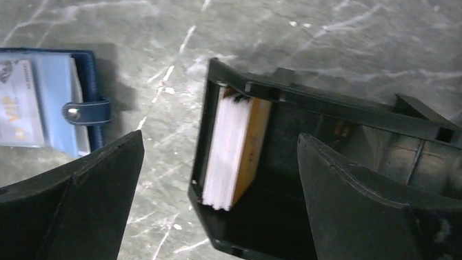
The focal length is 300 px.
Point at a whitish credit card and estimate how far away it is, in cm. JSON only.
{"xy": [12, 109], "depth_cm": 29.8}
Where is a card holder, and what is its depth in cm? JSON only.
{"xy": [73, 106], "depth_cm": 25.3}
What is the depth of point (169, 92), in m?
0.273
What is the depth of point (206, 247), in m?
0.303
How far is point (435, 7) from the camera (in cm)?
20.5
